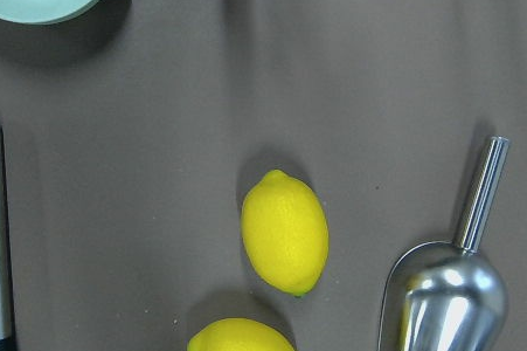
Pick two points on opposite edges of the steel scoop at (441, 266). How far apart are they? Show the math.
Actual size ≈ 7.7 cm
Edge pixels: (396, 262), (497, 272)
Size in pixels = √((497 − 396)² + (272 − 262)²) = 101 px
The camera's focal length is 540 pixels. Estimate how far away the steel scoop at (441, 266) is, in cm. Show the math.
Distance = focal length × actual size / size in pixels = 540 × 7.7 / 101 = 41.2 cm
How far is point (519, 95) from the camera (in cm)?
46.0
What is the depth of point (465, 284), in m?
0.42
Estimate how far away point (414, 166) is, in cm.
45.0
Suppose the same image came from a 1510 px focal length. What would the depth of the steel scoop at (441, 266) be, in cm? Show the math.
Distance = focal length × actual size / size in pixels = 1510 × 7.7 / 101 = 115.1 cm
